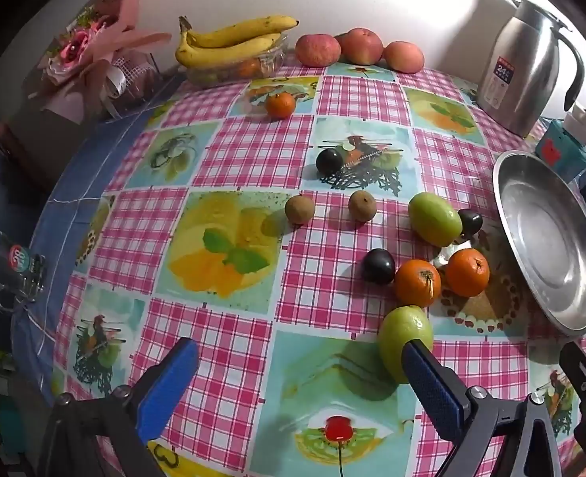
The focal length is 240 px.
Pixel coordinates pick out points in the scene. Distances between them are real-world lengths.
Q: How far are the spot at 349,219 and the spot at 469,372 from each other? A rough figure will do.
A: 17 cm
Q: What's the camera's distance to the spot at 249,339? A rough figure will do.
A: 17 cm
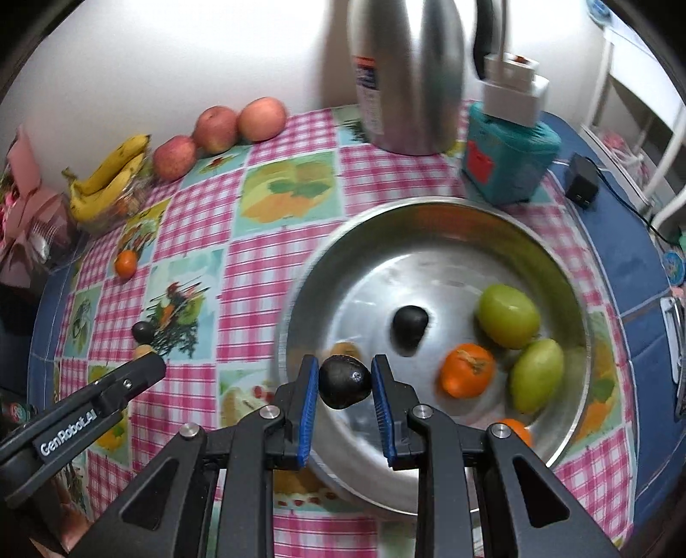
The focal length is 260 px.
Q: How far are the spot at 492,228 and the spot at 182,486 from each other? A rough figure will do.
A: 24 cm
Q: What's the camera's distance to the spot at 232,261? A rough figure will do.
A: 24 cm
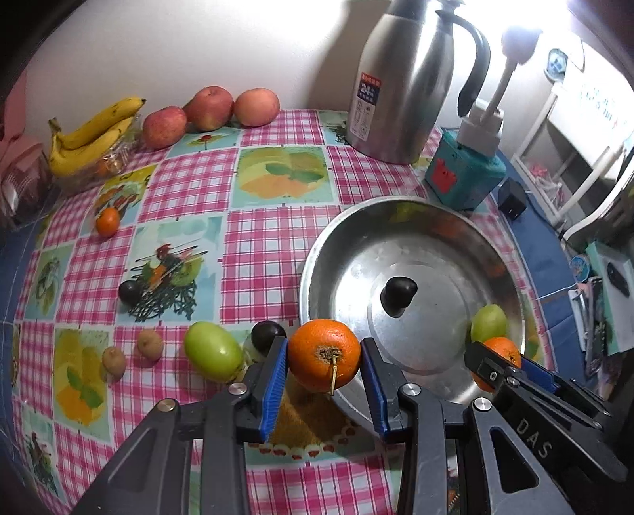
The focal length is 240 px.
Q: How far are the spot at 248,302 and the spot at 315,225 from each other? A rough figure will do.
A: 10 cm
Q: What's the camera's distance to the spot at 315,225? A rough figure will do.
A: 25 cm
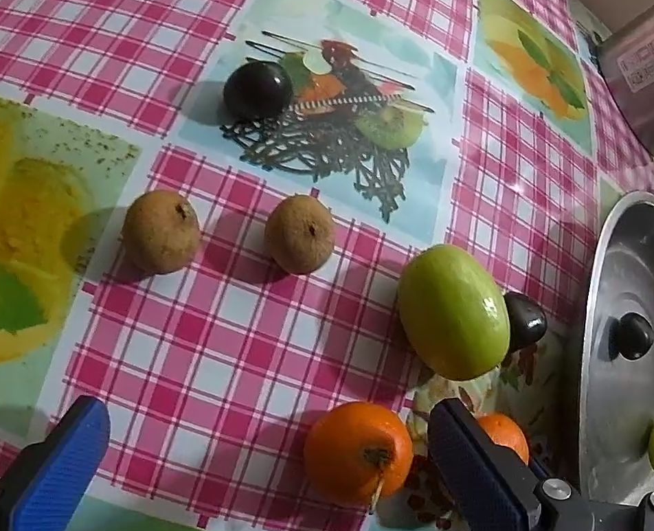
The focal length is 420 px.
Q: How far are the spot at 538,197 and the spot at 418,135 from each other? A rough figure will do.
A: 8 cm
Q: What's the camera's distance to the spot at 538,197? A rough figure will do.
A: 22 cm
